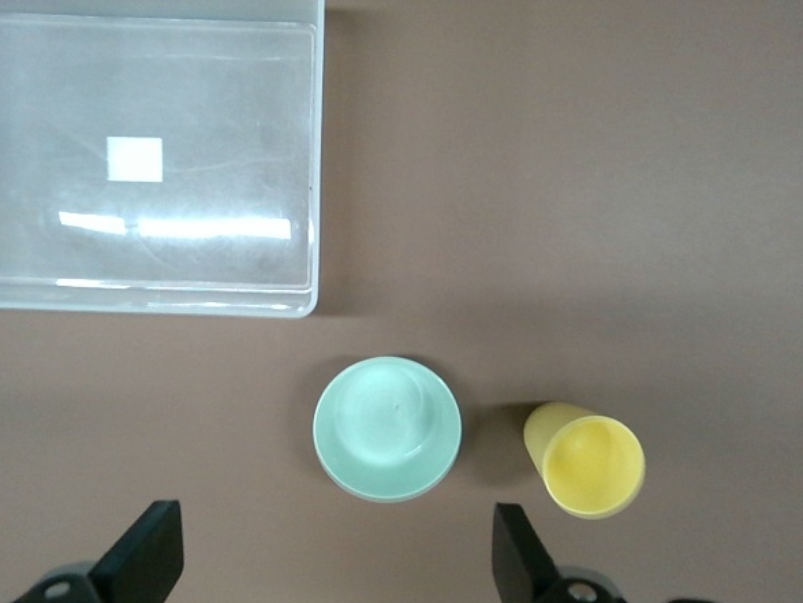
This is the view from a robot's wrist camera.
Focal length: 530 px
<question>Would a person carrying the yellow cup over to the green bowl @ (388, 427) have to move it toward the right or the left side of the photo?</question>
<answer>left</answer>
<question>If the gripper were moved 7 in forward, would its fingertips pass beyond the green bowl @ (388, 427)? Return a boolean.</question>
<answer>False</answer>
